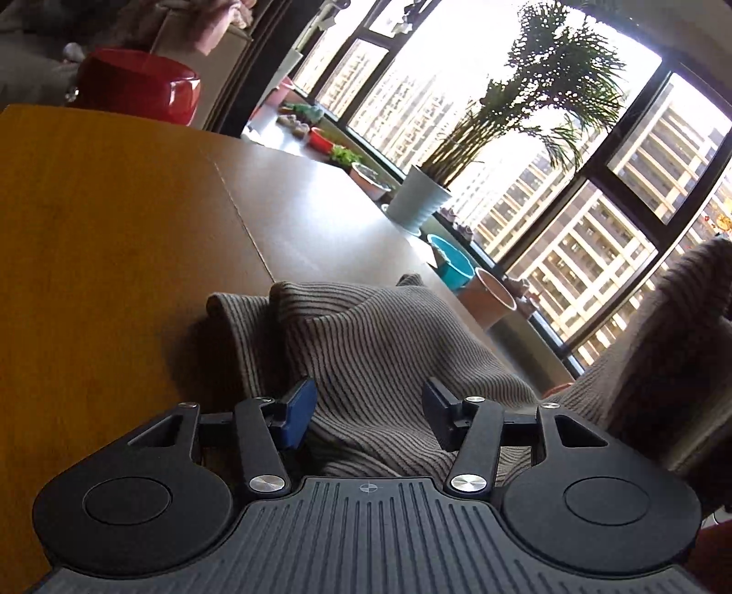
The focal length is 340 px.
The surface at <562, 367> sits 1.81 metres from the camera.
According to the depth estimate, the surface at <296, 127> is 2.68 metres from the camera.
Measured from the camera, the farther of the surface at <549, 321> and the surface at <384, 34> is the surface at <384, 34>.
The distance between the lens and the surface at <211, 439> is 0.09 metres.
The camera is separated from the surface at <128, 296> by 0.16 metres.
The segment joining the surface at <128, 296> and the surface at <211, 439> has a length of 0.12 metres.
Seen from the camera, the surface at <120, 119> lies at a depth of 0.27 metres.
